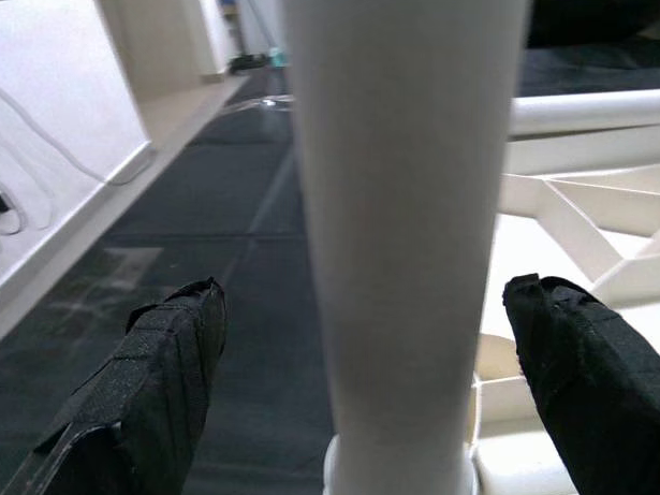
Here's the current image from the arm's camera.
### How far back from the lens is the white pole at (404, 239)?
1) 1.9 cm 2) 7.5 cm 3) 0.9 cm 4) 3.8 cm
2

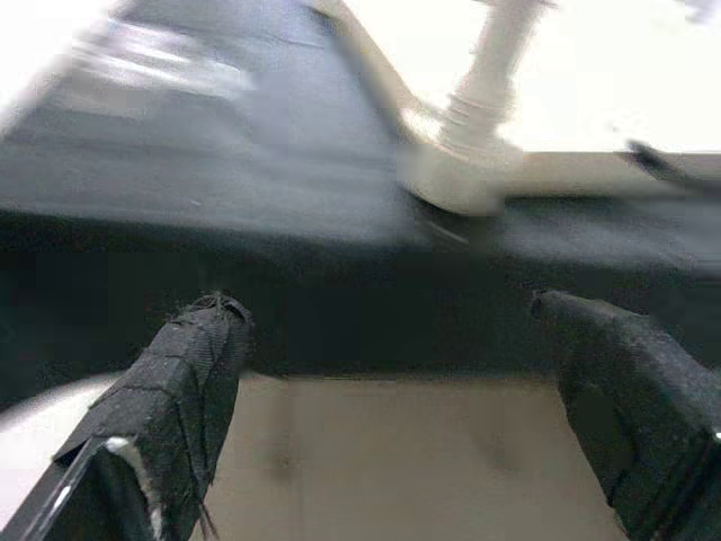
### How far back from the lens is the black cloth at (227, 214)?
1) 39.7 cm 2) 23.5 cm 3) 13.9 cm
2

